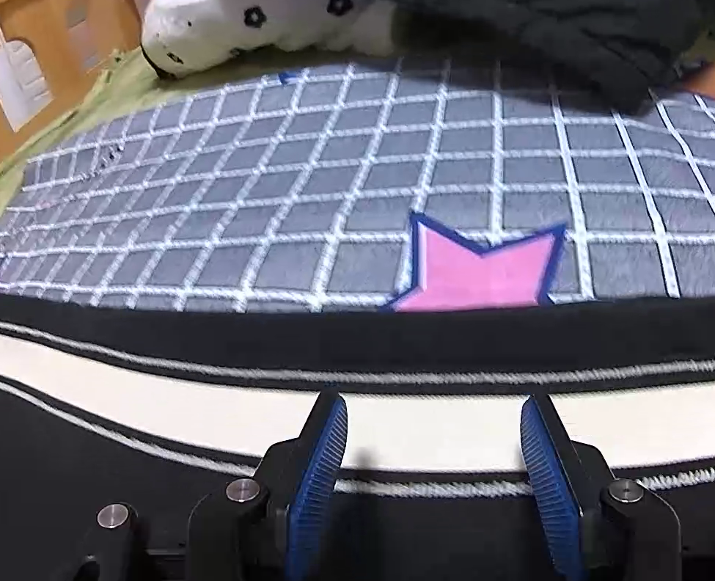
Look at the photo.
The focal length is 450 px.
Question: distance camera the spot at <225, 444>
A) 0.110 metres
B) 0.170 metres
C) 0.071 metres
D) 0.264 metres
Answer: B)

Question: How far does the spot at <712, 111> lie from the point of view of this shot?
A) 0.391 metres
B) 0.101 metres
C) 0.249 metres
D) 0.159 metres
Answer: C)

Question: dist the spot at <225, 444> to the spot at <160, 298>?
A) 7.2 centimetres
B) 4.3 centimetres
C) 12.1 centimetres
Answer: C)

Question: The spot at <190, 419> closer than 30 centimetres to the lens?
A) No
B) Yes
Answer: B)

